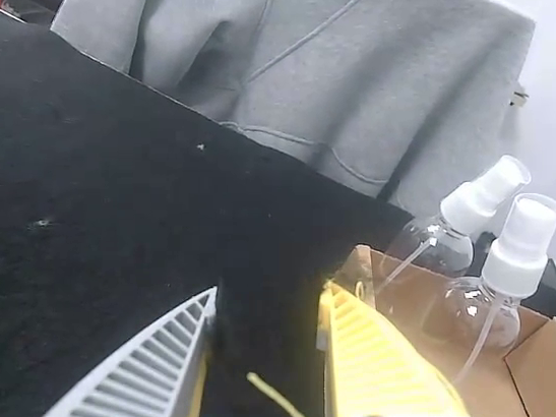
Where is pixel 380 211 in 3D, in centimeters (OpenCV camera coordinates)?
(9.8, 0.2, 44.5)

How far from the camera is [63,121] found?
13.97 inches

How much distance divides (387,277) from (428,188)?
205 mm

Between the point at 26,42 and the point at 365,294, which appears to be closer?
the point at 365,294

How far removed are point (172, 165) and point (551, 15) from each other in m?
1.228

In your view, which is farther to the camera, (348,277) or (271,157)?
(271,157)

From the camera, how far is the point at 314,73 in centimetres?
45.7

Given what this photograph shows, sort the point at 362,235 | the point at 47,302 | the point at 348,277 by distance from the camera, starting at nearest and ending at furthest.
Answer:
1. the point at 47,302
2. the point at 348,277
3. the point at 362,235

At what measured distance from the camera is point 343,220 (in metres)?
0.406

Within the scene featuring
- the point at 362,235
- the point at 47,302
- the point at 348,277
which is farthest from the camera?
the point at 362,235

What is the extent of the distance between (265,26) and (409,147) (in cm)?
18.4

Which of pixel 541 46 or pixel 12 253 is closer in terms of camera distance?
pixel 12 253

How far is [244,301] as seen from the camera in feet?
0.946

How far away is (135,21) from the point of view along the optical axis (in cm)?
47.9

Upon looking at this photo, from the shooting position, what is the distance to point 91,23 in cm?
48.1

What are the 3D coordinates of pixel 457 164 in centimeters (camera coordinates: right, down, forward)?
(17.5, -4.3, 45.5)

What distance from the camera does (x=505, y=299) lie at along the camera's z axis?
0.228m

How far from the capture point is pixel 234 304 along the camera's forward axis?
0.931ft

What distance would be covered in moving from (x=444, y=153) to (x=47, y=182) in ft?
1.158

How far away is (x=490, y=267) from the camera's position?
22.6cm

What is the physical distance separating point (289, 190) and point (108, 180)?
0.507ft

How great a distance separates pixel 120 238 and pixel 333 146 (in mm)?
269

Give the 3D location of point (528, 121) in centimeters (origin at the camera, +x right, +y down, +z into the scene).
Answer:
(74.1, -25.7, 139.2)
